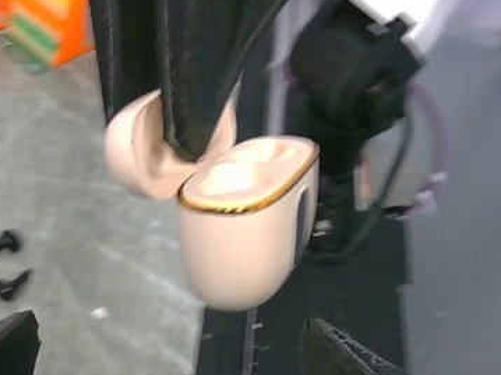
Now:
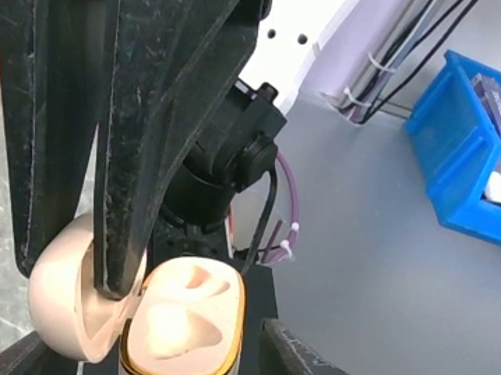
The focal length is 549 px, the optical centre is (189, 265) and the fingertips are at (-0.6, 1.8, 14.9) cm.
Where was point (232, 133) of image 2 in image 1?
[358, 70]
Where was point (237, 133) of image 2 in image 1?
[364, 71]
